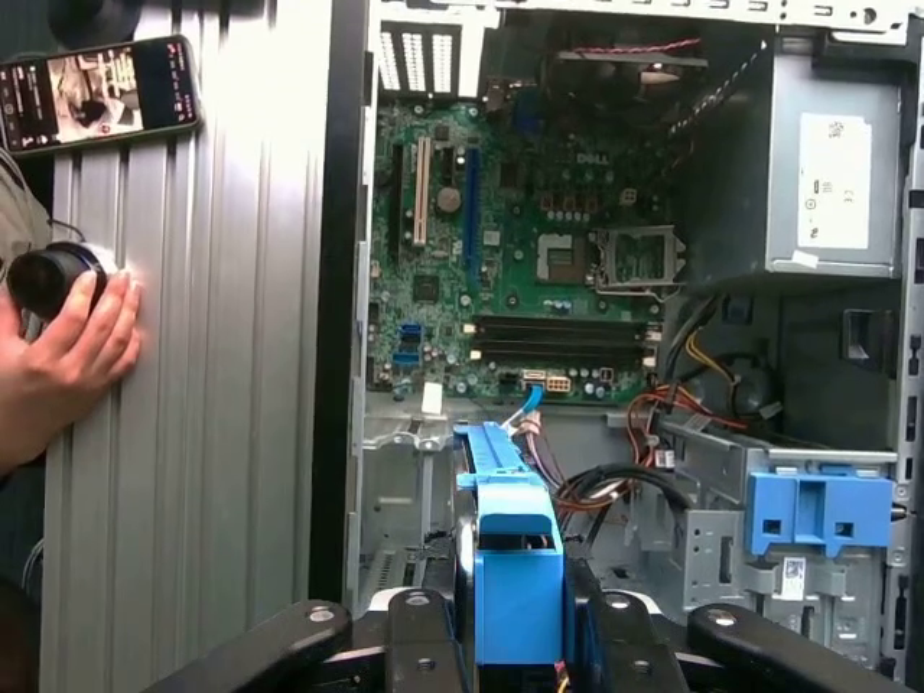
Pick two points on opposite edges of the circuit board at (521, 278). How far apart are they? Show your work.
Actual size ≈ 21.4 cm
Edge pixels: (517, 392), (528, 133)
Size in the image = √((528 - 517)² + (392 - 133)²) = 259 px
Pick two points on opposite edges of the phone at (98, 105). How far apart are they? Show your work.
Actual size ≈ 7.8 cm
Edge pixels: (90, 50), (104, 142)
Size in the image = √((104 - 90)² + (142 - 50)²) = 93 px
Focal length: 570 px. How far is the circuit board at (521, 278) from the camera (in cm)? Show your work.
Distance from the camera = focal length · actual size / size in the image = 570 · 21.4 / 259 = 47.1 cm
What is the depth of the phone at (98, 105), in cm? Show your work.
Distance from the camera = focal length · actual size / size in the image = 570 · 7.8 / 93 = 47.8 cm
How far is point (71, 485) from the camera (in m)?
0.48
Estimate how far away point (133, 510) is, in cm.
48.1
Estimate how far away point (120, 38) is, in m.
0.47
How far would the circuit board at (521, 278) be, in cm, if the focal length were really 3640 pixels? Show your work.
Distance from the camera = focal length · actual size / size in the image = 3640 · 21.4 / 259 = 300.8 cm
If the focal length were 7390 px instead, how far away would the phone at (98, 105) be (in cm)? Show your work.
Distance from the camera = focal length · actual size / size in the image = 7390 · 7.8 / 93 = 619.8 cm
